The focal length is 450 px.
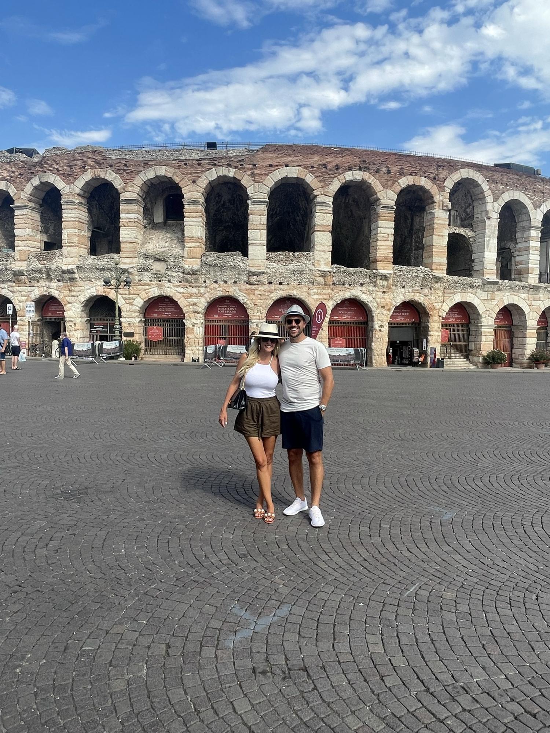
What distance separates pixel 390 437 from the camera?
7520 mm

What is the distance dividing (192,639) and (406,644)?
120 centimetres

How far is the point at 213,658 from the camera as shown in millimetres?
2414

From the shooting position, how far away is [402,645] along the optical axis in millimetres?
2533

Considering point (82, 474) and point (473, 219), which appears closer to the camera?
point (82, 474)

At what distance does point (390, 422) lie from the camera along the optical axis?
28.8 ft

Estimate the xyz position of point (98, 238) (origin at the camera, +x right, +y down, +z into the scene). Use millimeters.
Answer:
(-11059, -8034, 28250)

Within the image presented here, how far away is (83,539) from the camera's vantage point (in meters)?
3.76

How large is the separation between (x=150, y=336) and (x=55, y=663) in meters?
24.1

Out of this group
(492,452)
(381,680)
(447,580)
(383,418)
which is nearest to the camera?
(381,680)

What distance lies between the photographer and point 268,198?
25469 mm

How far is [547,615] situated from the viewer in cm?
282

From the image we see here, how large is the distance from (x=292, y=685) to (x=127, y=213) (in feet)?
84.7

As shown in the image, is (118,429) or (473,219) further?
(473,219)

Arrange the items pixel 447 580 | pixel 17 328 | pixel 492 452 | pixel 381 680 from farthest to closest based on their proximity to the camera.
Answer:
1. pixel 17 328
2. pixel 492 452
3. pixel 447 580
4. pixel 381 680

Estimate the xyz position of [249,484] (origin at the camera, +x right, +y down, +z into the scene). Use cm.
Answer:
(-30, 135, 518)

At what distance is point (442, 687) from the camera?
224cm

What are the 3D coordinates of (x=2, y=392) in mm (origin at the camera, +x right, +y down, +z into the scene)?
(-7041, 676, 11656)

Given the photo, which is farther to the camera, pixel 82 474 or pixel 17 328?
pixel 17 328

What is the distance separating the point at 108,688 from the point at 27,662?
517mm

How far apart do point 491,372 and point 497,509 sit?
20.7 meters

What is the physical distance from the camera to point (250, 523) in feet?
13.5

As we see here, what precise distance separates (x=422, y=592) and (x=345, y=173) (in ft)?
81.4
